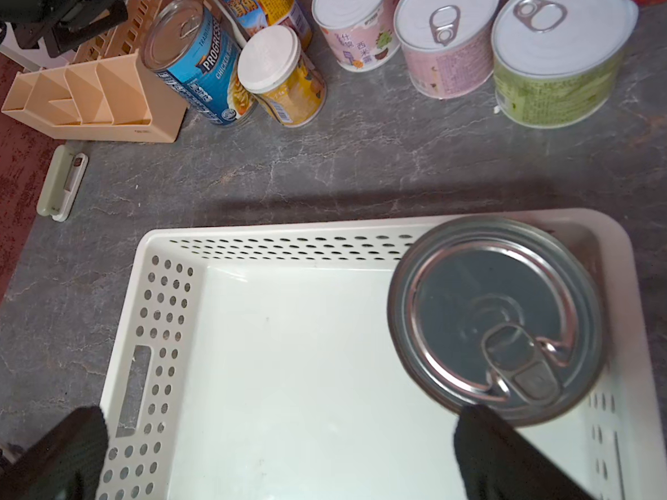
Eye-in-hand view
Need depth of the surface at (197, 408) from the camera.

35.8 centimeters

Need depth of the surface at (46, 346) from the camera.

46.6 centimeters

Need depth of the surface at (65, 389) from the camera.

43.1 centimeters

